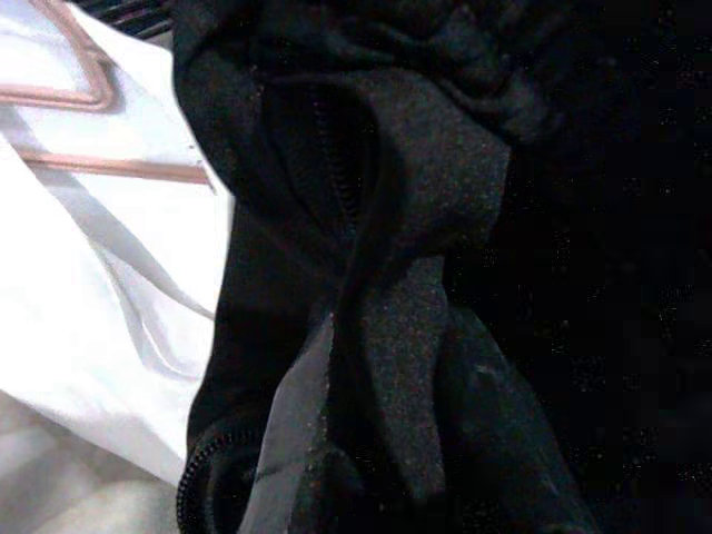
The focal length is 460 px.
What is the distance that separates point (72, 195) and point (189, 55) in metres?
0.222

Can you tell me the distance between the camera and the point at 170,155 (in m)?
0.222

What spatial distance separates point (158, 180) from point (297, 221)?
189mm

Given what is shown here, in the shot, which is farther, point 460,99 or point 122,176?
point 122,176

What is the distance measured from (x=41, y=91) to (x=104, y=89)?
3.0 cm

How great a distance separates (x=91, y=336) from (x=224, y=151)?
0.285 metres

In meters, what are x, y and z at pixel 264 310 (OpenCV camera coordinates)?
(-0.023, 0.011, 0.108)

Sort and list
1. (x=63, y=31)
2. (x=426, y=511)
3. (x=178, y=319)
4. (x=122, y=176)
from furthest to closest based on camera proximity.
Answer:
1. (x=178, y=319)
2. (x=122, y=176)
3. (x=63, y=31)
4. (x=426, y=511)

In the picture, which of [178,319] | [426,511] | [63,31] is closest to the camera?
[426,511]

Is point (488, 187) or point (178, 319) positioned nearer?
point (488, 187)

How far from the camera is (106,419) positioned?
35.8 cm

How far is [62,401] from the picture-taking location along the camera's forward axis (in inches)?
14.40

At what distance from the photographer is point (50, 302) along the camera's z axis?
0.282 m

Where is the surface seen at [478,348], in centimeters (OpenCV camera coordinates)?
(1.6, 1.1, 6.1)

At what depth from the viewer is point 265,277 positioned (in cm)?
10.4

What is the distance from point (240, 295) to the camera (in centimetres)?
10.8

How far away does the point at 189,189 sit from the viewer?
0.776ft

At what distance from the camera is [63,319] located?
0.291m

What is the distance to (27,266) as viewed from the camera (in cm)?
26.6

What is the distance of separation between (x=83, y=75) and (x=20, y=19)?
0.027 metres

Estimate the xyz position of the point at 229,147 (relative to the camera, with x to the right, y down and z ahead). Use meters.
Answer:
(-0.020, -0.018, 0.070)

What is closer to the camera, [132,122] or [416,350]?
[416,350]
